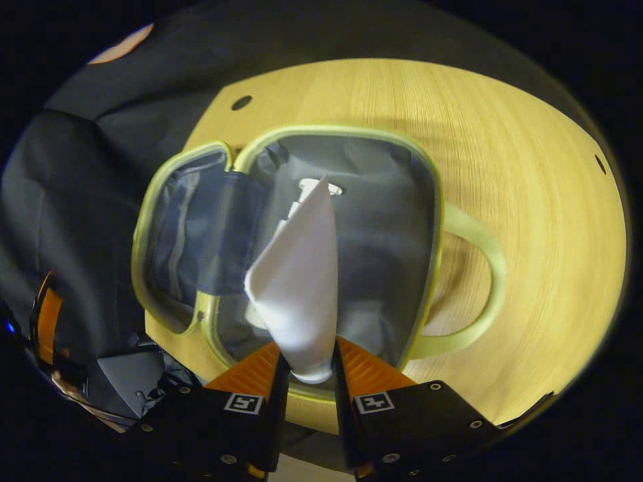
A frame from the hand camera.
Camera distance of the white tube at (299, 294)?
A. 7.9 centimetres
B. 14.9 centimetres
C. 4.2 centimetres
A
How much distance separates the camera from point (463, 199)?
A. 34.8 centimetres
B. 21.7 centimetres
B
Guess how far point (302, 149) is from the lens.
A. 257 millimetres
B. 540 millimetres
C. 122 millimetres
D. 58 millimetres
A
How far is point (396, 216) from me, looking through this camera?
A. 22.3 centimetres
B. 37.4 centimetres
A
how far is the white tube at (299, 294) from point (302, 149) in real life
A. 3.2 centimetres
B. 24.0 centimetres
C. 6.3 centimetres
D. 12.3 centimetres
B
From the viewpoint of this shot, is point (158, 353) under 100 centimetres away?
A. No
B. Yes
B
